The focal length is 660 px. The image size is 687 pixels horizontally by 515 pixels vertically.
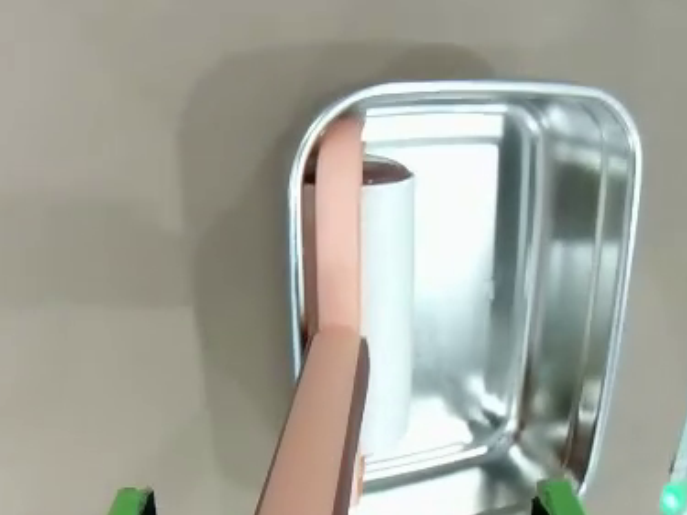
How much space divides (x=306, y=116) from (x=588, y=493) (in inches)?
10.48

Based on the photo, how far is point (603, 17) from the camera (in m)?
0.262

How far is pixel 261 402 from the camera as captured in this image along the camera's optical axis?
0.878ft

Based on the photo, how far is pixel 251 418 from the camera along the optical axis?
0.268 meters

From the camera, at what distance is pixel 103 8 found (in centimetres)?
20.6

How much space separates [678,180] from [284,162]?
0.196m

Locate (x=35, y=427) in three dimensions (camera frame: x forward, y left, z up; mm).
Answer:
(240, 123, -66)

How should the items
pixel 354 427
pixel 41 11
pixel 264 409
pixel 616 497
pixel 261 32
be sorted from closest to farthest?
pixel 354 427 → pixel 41 11 → pixel 261 32 → pixel 264 409 → pixel 616 497

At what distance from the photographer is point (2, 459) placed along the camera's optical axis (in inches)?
9.41

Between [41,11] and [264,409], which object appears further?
[264,409]

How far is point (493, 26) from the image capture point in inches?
9.83

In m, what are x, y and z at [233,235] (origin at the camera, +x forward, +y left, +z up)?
(0.244, 0.041, 0.008)

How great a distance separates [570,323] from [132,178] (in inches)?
7.11

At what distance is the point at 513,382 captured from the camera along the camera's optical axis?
29.6 cm

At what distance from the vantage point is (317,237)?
19.3 cm

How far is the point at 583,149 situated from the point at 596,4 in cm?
7.6

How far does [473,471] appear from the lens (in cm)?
29.3

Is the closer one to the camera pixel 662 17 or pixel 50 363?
pixel 50 363

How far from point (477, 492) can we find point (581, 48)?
0.656ft

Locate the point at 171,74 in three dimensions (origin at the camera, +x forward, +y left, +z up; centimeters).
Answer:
(22.0, 5.9, 6.4)

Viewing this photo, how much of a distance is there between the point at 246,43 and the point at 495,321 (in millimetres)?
158

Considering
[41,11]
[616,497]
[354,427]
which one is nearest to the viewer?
[354,427]
